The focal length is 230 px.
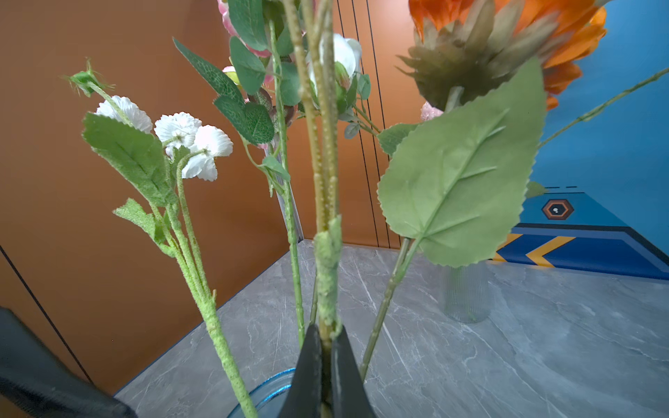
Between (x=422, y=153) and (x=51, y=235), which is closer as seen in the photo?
(x=422, y=153)

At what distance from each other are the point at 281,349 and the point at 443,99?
484 mm

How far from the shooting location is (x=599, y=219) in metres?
0.451

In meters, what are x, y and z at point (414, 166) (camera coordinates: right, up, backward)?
(0.047, 0.018, -0.125)

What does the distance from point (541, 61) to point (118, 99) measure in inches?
10.30

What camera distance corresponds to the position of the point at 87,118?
119 mm

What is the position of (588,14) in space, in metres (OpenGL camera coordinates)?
(0.115, 0.077, -0.103)

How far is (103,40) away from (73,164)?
0.836 ft

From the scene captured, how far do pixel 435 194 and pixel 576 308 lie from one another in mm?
488

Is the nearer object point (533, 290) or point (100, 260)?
point (533, 290)

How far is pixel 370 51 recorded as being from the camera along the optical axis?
0.573m

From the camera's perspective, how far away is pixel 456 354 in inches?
14.67

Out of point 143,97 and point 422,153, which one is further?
point 143,97

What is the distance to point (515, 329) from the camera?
0.388 metres

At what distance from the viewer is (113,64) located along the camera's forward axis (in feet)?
1.672

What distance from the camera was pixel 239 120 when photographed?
0.533 ft

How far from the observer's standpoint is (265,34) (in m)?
0.162
